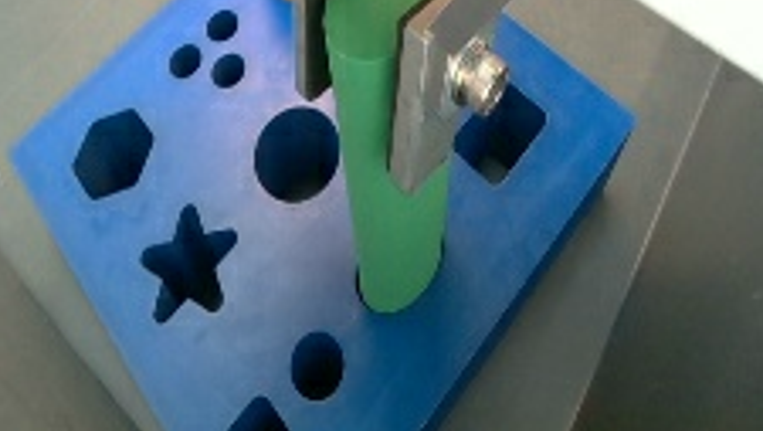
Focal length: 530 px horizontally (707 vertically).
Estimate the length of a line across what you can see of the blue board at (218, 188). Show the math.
Actual size ≈ 23.1 cm
Edges: (83, 89), (466, 371)
Apparent size = sqrt((466 - 83)^2 + (371 - 89)^2) = 476 px
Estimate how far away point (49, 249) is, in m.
0.319
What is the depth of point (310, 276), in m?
0.240
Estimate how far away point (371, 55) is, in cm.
12.6
